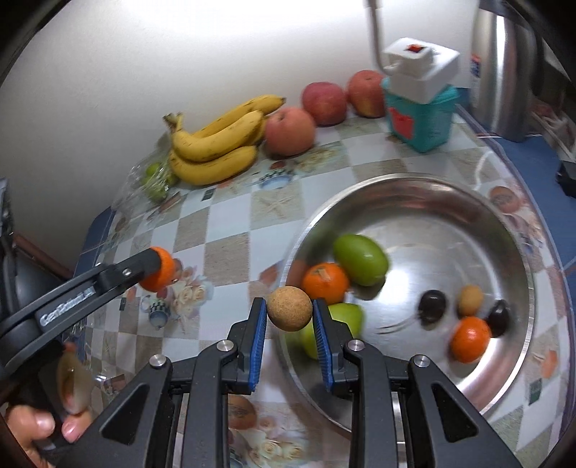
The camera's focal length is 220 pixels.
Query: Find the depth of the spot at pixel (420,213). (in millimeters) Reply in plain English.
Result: Measured from the camera, the spot at pixel (420,213) is 189 millimeters away.
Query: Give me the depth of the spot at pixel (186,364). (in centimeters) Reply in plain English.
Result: Seen from the camera, the spot at pixel (186,364) lies at a depth of 7.0 centimeters.
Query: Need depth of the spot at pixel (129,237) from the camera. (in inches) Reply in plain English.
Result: The spot at pixel (129,237) lies at roughly 14.6 inches from the camera.
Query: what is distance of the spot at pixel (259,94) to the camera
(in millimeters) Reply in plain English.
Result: From where the picture was taken, the spot at pixel (259,94) is about 333 millimeters away.
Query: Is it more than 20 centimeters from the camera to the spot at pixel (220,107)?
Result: Yes.
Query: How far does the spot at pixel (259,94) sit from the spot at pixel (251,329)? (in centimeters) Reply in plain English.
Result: A string stretched from the spot at pixel (251,329) to the spot at pixel (259,94) would measure 40.1 centimeters.
